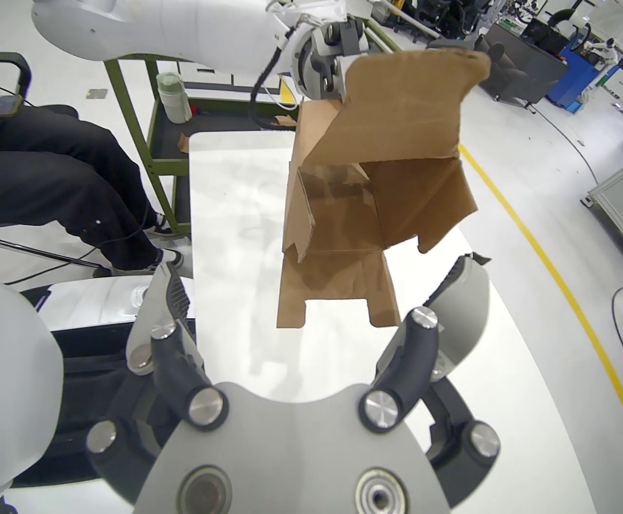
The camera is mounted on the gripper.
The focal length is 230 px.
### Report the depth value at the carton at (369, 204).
20.1 cm.

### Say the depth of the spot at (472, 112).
257.6 cm.

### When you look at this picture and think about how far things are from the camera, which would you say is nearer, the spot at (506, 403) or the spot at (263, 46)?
The spot at (263, 46).

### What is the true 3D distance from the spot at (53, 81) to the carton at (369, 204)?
241.8 cm.

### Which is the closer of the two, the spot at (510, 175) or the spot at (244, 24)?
The spot at (244, 24).

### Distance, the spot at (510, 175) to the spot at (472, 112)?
108.4 cm.

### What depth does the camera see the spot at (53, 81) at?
145.9 cm.

